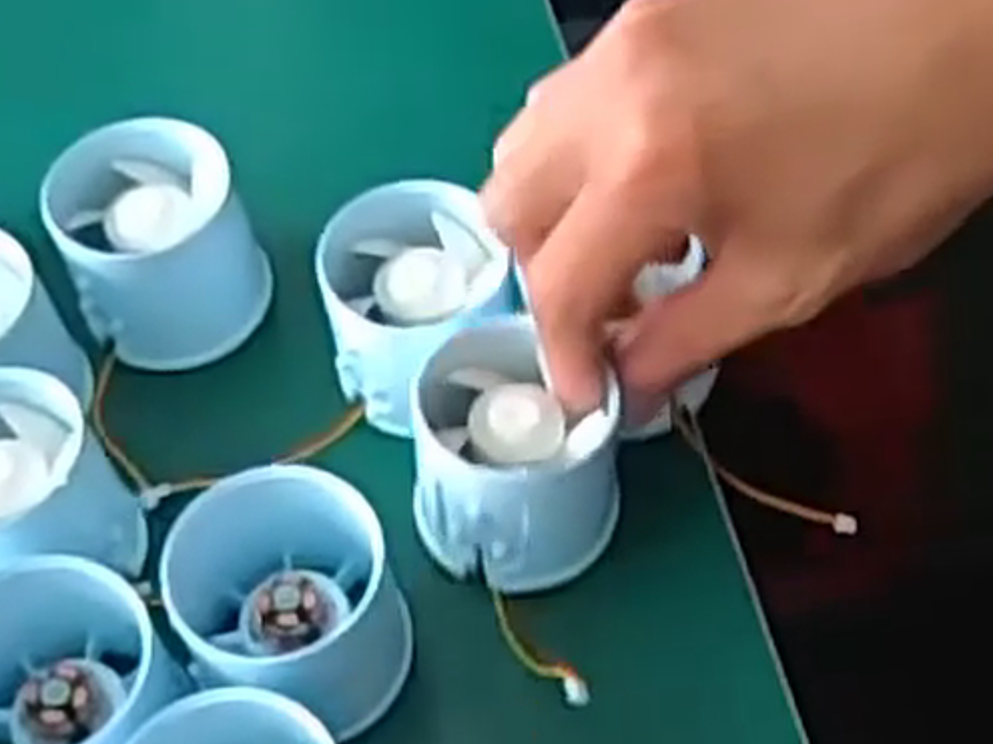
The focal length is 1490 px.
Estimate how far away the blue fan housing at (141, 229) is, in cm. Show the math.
Endpoints: (107, 124), (204, 366)
Actual size: about 7.6 cm
Apparent size = sqrt((204 - 107)^2 + (366 - 124)^2) = 261 px
Depth = focal length * actual size / apparent size = 1490 * 7.6 / 261 = 43.4 cm
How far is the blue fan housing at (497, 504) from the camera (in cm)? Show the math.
Endpoints: (515, 315), (515, 595)
Actual size: about 7.3 cm
Apparent size = 595 - 315 = 280 px
Depth = focal length * actual size / apparent size = 1490 * 7.3 / 280 = 38.8 cm
